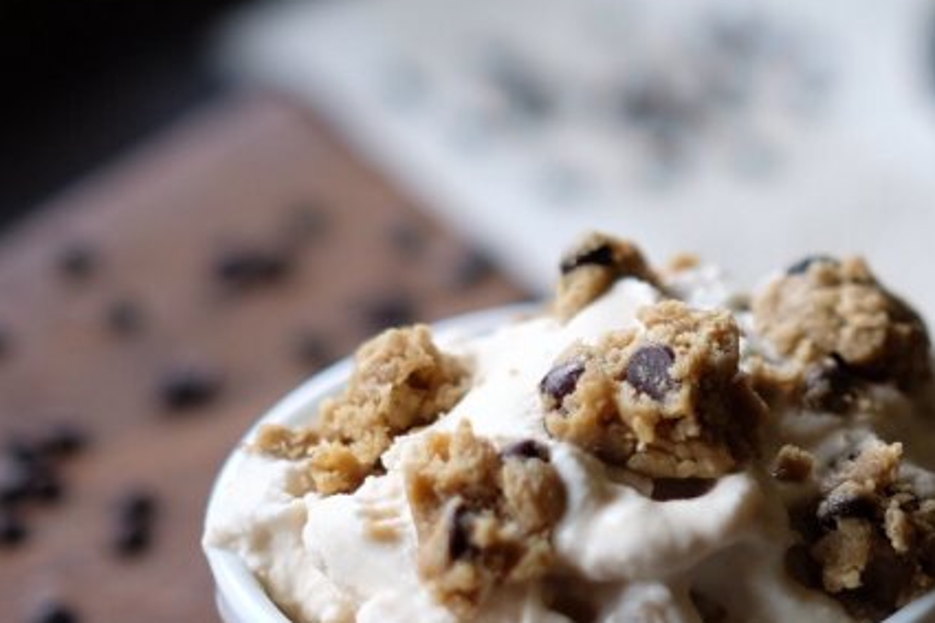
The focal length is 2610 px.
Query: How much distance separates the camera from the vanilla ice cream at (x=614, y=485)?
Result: Around 298 millimeters.
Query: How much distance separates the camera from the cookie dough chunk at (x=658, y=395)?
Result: Around 295 millimeters.
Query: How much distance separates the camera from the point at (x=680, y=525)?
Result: Around 292 millimeters.
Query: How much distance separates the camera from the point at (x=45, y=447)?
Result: Around 434 millimeters.
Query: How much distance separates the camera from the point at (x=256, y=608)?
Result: Around 307 millimeters.
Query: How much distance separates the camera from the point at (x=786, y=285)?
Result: Around 328 millimeters.
